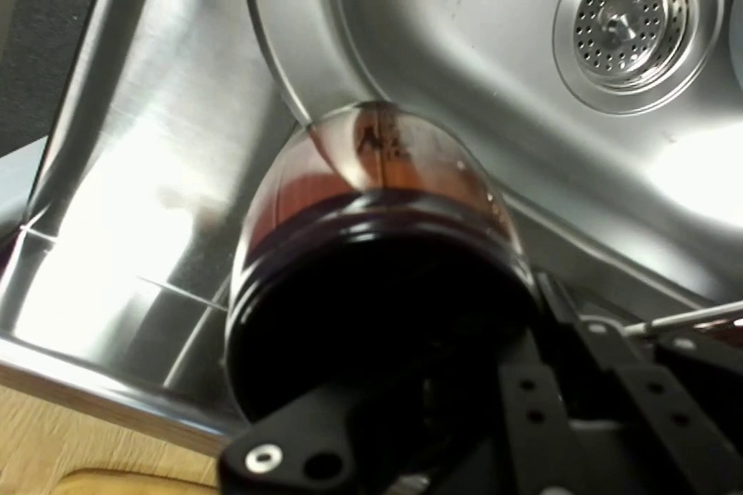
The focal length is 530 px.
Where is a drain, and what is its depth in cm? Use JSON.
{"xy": [632, 44], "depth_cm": 35.8}
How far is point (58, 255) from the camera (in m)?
0.246
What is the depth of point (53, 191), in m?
0.235
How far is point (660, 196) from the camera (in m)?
0.403
